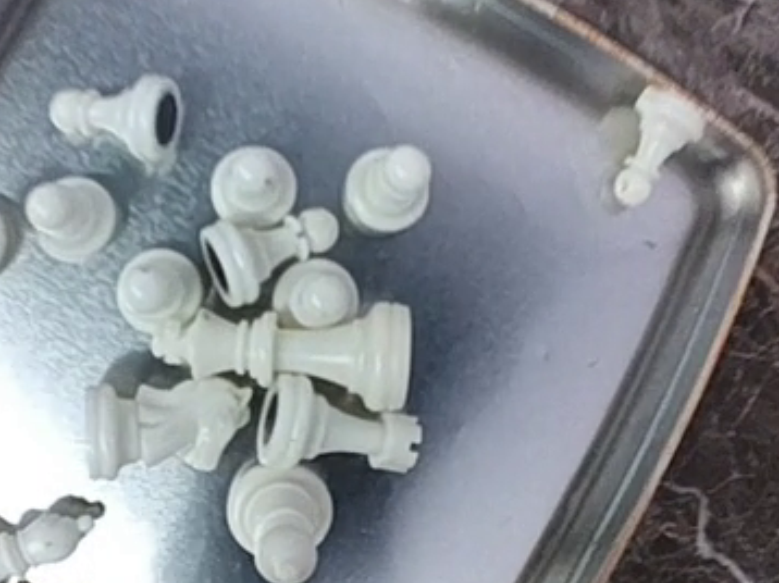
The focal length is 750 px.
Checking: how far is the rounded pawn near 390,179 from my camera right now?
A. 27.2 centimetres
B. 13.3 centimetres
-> B
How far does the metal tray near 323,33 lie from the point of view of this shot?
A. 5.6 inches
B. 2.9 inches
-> A
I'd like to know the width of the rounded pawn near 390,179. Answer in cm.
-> 1.6 centimetres
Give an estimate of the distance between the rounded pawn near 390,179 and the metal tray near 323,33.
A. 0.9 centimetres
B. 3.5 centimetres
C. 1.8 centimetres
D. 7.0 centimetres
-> B
